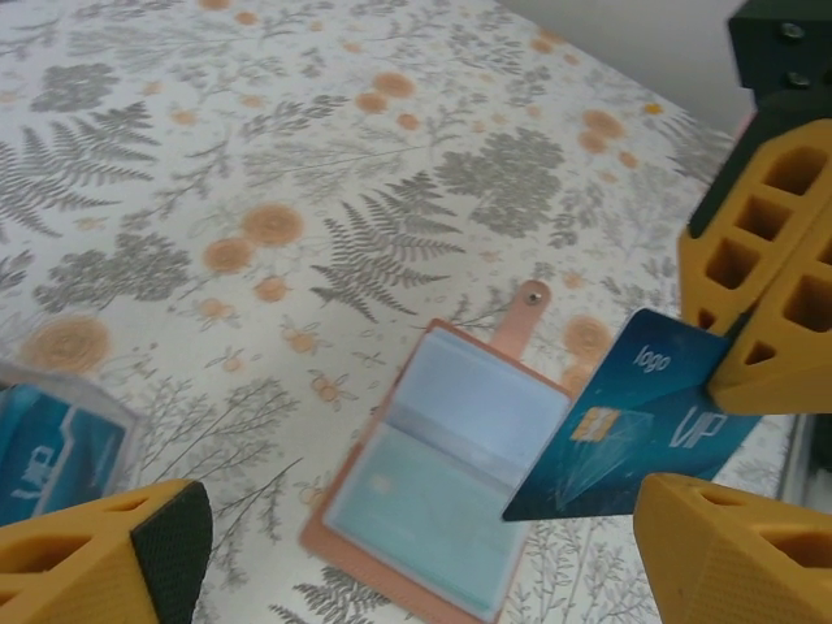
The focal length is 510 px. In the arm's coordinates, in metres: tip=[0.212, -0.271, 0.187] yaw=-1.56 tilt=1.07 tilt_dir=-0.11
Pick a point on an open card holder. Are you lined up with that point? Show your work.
Open card holder: pixel (436, 488)
Where the gripper would land if it went straight down: (342, 605)
Gap right in the picture ≈ 0.045 m
Gap up in the picture ≈ 0.055 m
Picture right, in the arm's axes = (cos(yaw), sin(yaw)) = (cos(-1.56), sin(-1.56)) = (0.011, -1.000)
Picture up, in the arm's axes = (-sin(yaw), cos(yaw)) = (1.000, 0.011)
Move = gap right · picture right + gap up · picture up = 0.045 · (0.011, -1.000) + 0.055 · (1.000, 0.011) = (0.055, -0.044) m
New position = tip + move = (0.212, -0.271) + (0.055, -0.044) = (0.267, -0.315) m
Distance to move = √(0.055² + (-0.044)²) = 0.070 m
Lined up (within 0.02 m)? 0.070 ≥ 0.02, so no
